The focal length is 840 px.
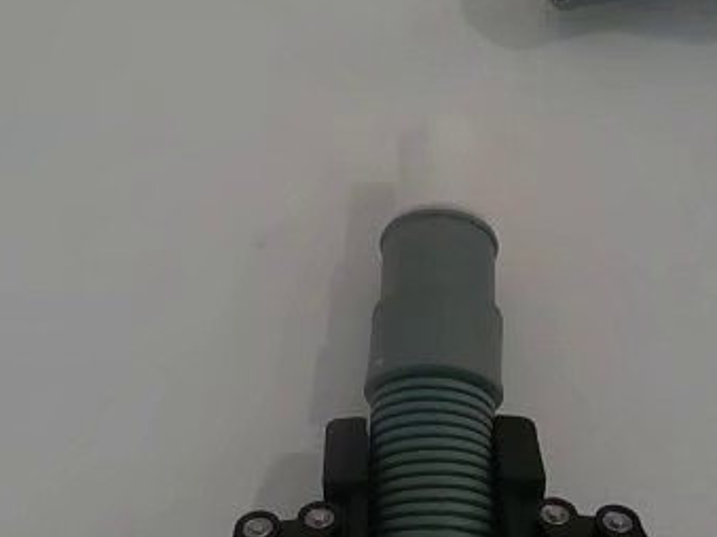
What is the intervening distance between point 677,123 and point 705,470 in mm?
98

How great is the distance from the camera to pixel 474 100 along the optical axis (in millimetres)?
233

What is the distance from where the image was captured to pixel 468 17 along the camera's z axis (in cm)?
25.2

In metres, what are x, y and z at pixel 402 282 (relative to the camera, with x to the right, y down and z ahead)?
(0.009, 0.003, 0.168)

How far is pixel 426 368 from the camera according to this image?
0.511ft

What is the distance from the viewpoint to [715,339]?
0.186 metres

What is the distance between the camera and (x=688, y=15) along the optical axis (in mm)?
243

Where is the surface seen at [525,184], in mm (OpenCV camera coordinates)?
(43, -21, 214)

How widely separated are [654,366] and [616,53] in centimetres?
9.9

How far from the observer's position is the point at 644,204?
0.208 meters

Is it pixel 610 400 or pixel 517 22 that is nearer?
pixel 610 400

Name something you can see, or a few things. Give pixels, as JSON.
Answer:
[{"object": "white spigot", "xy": [443, 161]}]

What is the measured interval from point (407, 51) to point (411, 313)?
111 mm

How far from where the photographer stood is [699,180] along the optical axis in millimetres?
212

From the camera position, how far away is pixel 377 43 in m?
0.251
